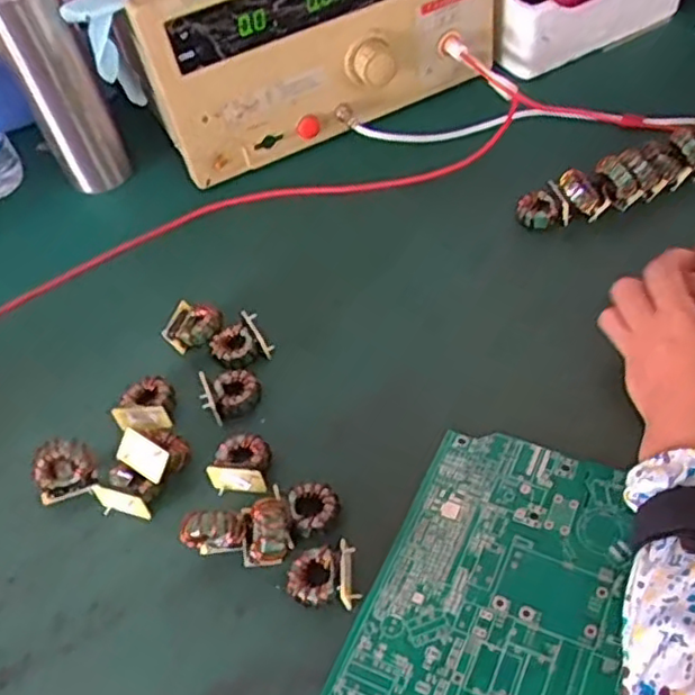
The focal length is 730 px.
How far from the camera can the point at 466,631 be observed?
0.391 m

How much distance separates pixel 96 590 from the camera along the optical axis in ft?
1.451

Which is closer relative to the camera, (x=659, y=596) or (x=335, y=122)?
(x=659, y=596)

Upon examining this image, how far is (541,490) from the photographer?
1.426ft

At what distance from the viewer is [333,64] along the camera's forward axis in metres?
0.649

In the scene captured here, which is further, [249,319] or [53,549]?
[249,319]

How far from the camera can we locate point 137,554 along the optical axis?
455 millimetres

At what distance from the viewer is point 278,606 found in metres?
0.419

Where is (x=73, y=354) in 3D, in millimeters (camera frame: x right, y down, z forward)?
(-196, 6, 545)

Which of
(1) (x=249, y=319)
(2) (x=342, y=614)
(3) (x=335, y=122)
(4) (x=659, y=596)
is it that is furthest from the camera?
(3) (x=335, y=122)

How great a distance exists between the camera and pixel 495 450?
45.8cm

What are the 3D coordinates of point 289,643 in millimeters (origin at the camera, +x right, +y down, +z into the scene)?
(-33, 167, 406)

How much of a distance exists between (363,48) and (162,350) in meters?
0.307

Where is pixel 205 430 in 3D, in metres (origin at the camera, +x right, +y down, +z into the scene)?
(-0.096, 0.057, 0.503)

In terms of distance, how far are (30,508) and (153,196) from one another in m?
0.327

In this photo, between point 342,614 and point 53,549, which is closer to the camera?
point 342,614

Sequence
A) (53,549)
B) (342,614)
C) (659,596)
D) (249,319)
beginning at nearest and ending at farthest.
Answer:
(659,596)
(342,614)
(53,549)
(249,319)

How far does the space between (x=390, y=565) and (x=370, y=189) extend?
1.092 feet

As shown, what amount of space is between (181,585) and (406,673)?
0.479ft

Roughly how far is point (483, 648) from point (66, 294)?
39.7 centimetres

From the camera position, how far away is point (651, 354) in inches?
16.34

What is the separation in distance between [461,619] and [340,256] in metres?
0.290

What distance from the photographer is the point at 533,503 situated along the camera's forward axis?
16.97 inches
